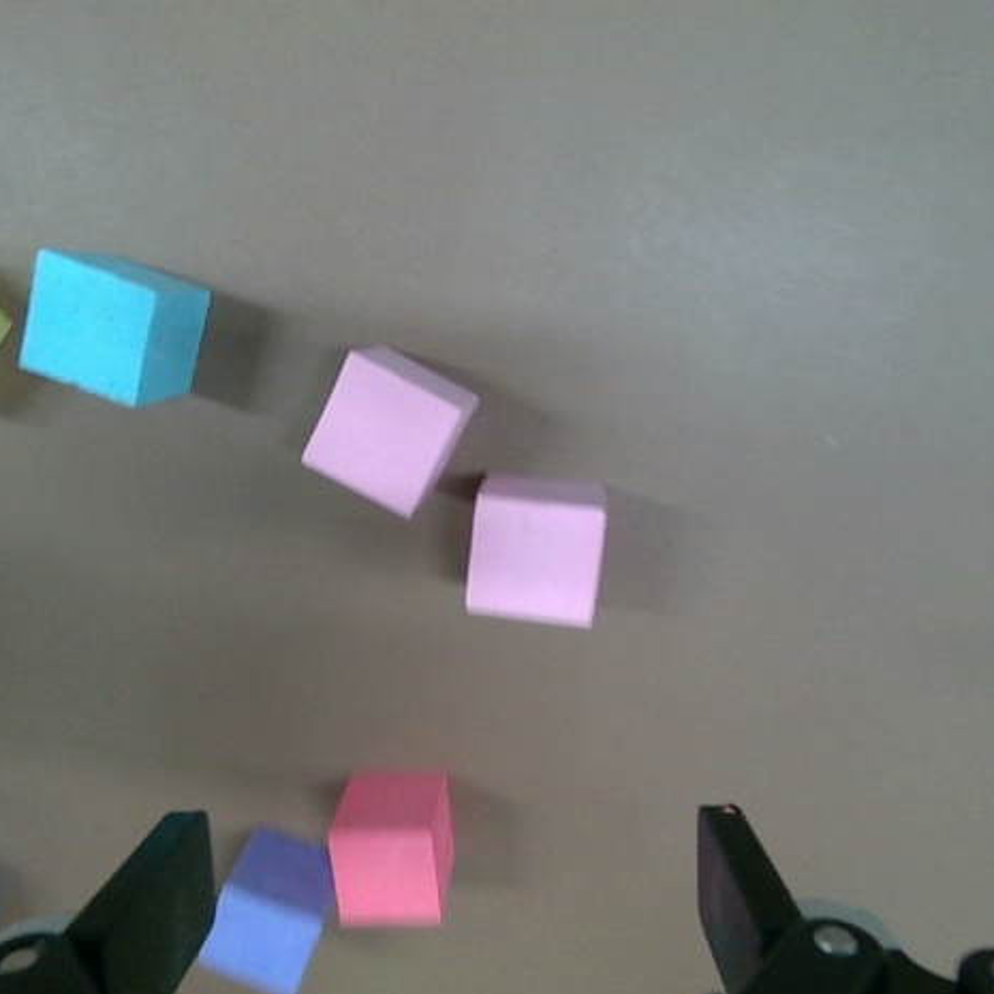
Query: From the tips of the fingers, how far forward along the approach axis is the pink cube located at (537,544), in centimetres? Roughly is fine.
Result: 24 cm
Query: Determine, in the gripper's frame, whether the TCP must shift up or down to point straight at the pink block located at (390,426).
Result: up
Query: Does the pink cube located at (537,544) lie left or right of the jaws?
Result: right
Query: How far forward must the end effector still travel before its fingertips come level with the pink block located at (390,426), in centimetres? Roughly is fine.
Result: 24 cm
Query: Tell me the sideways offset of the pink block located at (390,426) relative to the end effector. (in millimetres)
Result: 44 mm left
